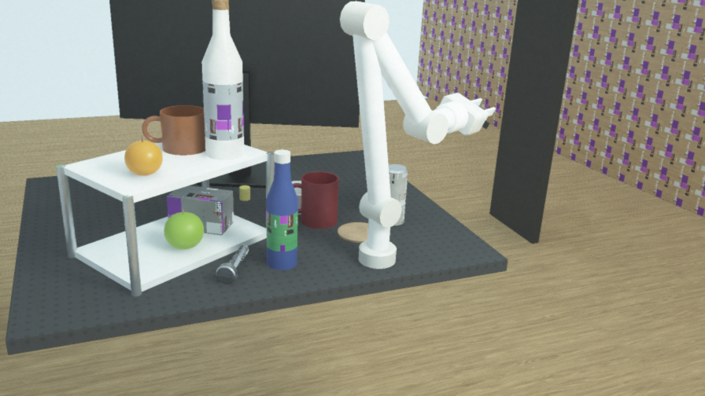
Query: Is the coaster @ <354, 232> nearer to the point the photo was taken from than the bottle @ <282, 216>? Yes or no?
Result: no
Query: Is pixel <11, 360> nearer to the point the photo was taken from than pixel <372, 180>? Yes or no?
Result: no
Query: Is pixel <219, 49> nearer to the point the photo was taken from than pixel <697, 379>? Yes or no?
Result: yes
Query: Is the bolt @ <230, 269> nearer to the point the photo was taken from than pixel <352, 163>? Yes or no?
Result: yes
